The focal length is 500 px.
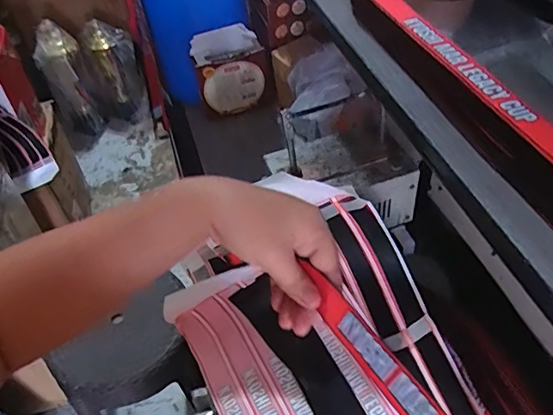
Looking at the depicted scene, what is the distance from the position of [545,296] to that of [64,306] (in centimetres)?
34.5

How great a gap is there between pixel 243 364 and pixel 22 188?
3.677 feet

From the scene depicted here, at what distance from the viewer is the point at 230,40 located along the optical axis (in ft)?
2.794

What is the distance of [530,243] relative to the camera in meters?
0.349

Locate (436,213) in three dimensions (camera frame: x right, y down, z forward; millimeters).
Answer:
(232, 9, 725)

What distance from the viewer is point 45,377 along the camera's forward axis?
1.330 metres

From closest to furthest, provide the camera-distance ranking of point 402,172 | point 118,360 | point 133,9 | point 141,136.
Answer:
point 402,172 < point 133,9 < point 118,360 < point 141,136

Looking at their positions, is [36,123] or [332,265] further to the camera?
[36,123]

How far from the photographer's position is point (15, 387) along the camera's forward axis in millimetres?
1340

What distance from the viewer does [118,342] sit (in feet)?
3.321

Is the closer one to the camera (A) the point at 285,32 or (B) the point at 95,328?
(A) the point at 285,32

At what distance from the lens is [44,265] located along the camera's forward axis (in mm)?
365

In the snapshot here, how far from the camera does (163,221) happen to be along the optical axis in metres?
0.367

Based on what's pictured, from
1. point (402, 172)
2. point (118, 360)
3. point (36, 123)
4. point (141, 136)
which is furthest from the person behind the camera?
point (141, 136)

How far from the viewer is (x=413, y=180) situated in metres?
0.647

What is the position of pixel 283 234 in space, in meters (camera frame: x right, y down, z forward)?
(0.005, 0.020, 0.363)

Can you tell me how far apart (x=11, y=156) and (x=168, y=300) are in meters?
1.188

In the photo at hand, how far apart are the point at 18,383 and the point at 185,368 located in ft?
2.092

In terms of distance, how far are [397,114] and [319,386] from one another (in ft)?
1.042

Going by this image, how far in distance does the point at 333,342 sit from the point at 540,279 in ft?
1.039

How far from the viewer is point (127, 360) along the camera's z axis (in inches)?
39.06

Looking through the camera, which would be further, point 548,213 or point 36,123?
point 36,123

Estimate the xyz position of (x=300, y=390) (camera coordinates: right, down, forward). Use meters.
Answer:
(0.028, 0.211, 0.574)
